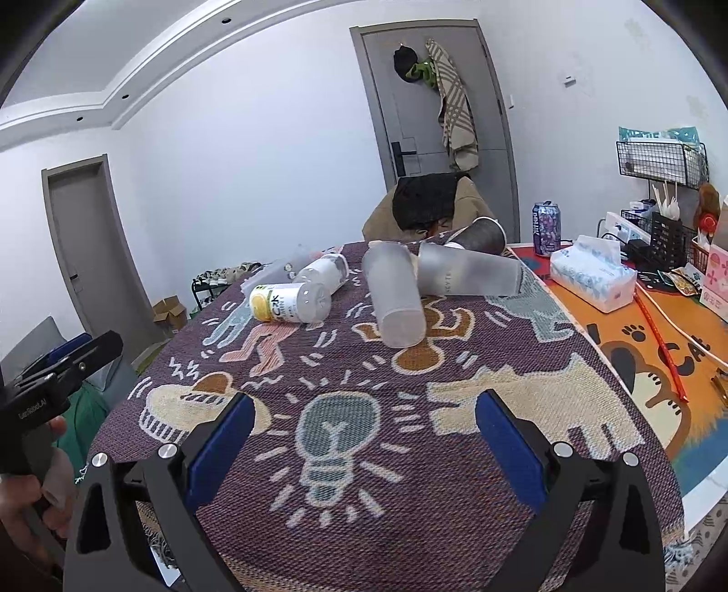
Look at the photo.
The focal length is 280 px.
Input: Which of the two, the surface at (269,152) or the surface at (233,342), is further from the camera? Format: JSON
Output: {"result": "surface at (269,152)"}
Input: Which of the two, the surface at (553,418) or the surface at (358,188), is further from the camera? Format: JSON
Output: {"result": "surface at (358,188)"}
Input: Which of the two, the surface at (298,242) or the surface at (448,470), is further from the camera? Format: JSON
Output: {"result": "surface at (298,242)"}
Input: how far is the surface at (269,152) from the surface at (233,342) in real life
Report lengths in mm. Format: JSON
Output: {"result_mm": 1756}
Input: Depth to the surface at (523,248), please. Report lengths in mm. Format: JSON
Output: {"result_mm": 564}
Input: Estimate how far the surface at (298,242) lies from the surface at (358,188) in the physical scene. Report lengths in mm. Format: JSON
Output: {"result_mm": 588}
